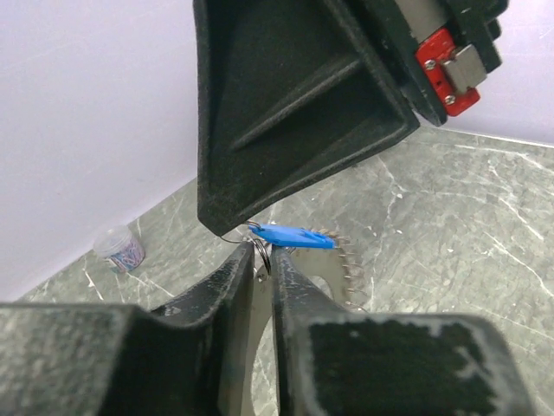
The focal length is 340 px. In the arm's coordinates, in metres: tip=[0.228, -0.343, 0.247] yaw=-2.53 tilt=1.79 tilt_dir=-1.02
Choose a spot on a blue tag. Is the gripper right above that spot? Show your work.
Blue tag: pixel (280, 236)
Spot straight below the gripper: (279, 253)
Offset right in the image ≈ 0.003 m
Offset up in the image ≈ 0.002 m
Image right, in the arm's axes = (cos(yaw), sin(yaw)) = (cos(-2.53), sin(-2.53)) = (-0.819, -0.574)
Image up, in the arm's axes = (-sin(yaw), cos(yaw)) = (0.574, -0.819)
Move = offset right × image right + offset up × image up = 0.003 × (-0.819, -0.574) + 0.002 × (0.574, -0.819) = (-0.001, -0.003) m
New position = tip + move = (0.228, -0.343) + (-0.001, -0.003) = (0.227, -0.346) m
Length of the move = √((-0.001)² + (-0.003)²) = 0.003 m
Lined up (within 0.02 m)? 0.003 < 0.02, so yes
